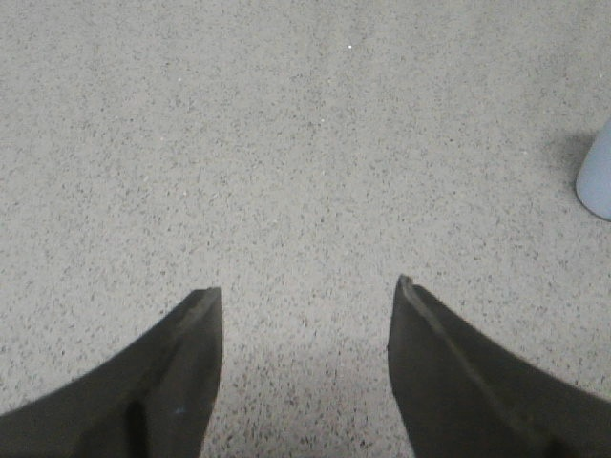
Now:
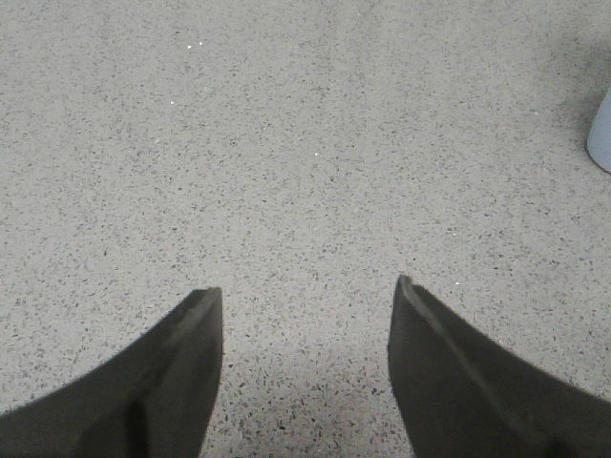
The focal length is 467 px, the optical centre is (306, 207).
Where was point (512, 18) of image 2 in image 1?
[502, 52]
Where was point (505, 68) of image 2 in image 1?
[495, 104]
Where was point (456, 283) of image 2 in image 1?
hidden
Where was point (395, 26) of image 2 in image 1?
[387, 59]
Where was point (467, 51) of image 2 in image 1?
[457, 86]
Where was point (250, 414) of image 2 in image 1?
out of view
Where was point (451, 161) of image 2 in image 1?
[441, 202]
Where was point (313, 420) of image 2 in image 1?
out of view
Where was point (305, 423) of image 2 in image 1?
out of view
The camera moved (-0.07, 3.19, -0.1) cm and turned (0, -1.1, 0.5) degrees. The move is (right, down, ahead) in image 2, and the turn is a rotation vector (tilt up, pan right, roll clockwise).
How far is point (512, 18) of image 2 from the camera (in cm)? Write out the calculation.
Same point in image 1: (502, 52)
Lens distortion: small
With the camera's turn undone = (502, 52) rotated by (0, 1.1, -0.5) degrees = (511, 49)
Shift in y = 49 - 18 = 31 px
Pixels from centre = 49 - 207 = -158 px
Depth = (focal length * move down - pixels from centre * move ahead) / shift = (467 * 3.19 - (-158) * (-0.1)) / 31 = (1489.73 - 15.8) / 31 = 1473.93 / 31 = 47.5 cm
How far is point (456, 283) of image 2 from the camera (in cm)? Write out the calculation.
Same point in image 1: hidden, so can't triangulate
Depth ~ 31.5 cm
